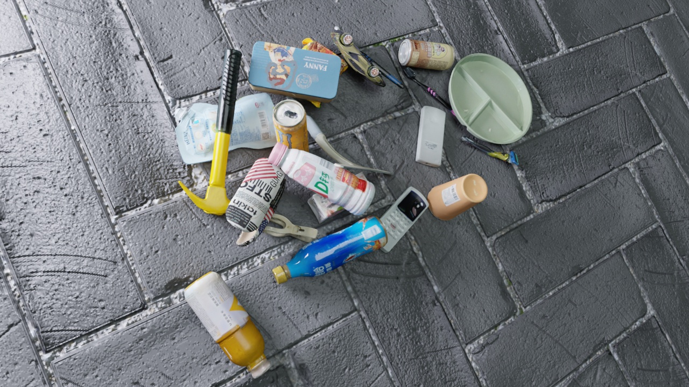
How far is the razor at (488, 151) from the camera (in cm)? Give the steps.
Edges: (461, 141), (518, 158)
Actual size across the view: about 13.4 cm
Apparent size = sqrt((518 - 461)^2 + (158 - 141)^2) = 59 px
Focal length: about 490 px
Distance from the camera = focal length * actual size / apparent size = 490 * 13.4 / 59 = 111.3 cm
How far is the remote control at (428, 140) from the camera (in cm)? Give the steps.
Edges: (434, 107), (427, 165)
Actual size across the view: about 12.9 cm
Apparent size = sqrt((434 - 427)^2 + (165 - 107)^2) = 58 px
Distance from the camera = focal length * actual size / apparent size = 490 * 12.9 / 58 = 109.0 cm
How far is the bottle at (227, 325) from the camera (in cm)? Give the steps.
Edges: (196, 279), (264, 372)
Actual size across the view: about 19.3 cm
Apparent size = sqrt((264 - 196)^2 + (372 - 279)^2) = 115 px
Distance from the camera = focal length * actual size / apparent size = 490 * 19.3 / 115 = 82.2 cm
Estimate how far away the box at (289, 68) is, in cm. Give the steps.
Edges: (250, 64), (338, 80)
Actual size across the view: about 17.2 cm
Apparent size = sqrt((338 - 250)^2 + (80 - 64)^2) = 89 px
Distance from the camera = focal length * actual size / apparent size = 490 * 17.2 / 89 = 94.7 cm
